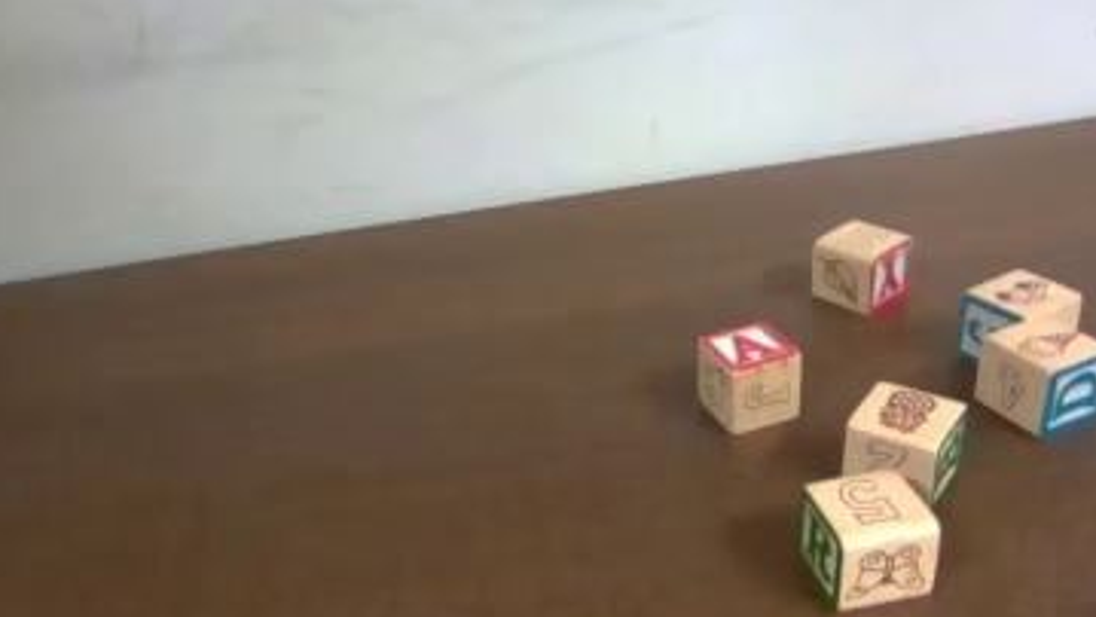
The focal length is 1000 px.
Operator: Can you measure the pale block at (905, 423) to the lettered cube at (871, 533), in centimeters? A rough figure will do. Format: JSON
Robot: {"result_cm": 6}
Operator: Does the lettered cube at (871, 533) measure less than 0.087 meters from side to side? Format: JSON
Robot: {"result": true}
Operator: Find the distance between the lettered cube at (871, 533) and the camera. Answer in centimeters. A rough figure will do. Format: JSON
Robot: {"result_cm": 30}
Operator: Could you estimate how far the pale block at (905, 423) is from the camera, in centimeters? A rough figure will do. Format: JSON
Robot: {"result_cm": 34}
